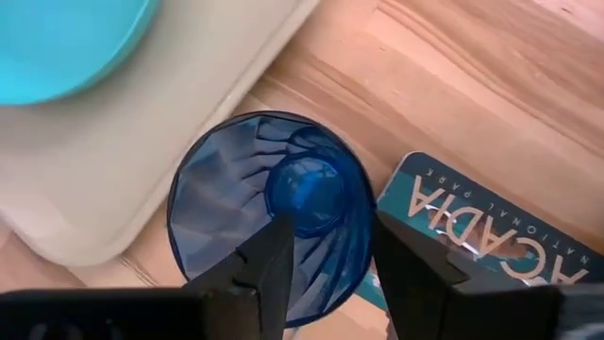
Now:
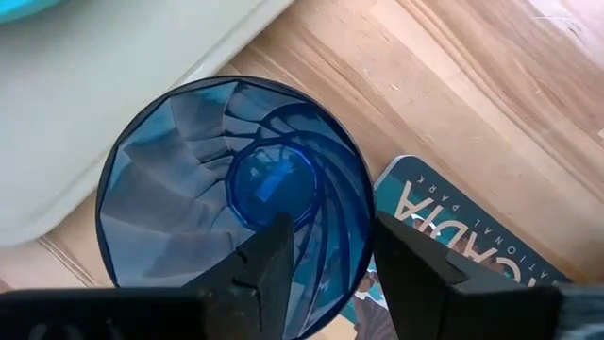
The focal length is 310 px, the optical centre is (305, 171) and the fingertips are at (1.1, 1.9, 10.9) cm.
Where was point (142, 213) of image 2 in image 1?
[201, 222]
